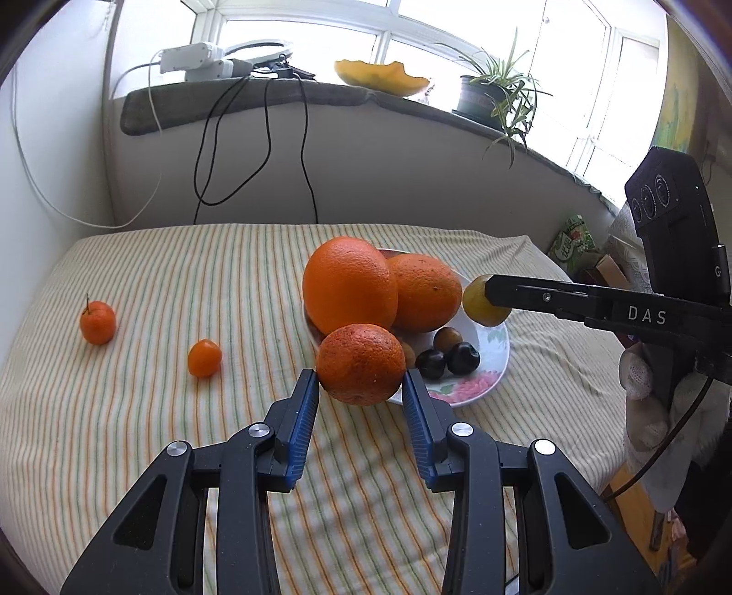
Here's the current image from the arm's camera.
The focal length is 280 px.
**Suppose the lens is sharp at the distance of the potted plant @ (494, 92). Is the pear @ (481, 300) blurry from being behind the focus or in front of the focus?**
In front of the focus.

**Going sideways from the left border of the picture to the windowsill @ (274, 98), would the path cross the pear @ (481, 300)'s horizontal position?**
No.

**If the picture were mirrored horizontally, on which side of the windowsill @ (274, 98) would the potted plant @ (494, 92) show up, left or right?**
Left.

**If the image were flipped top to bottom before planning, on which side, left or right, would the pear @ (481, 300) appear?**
Right.

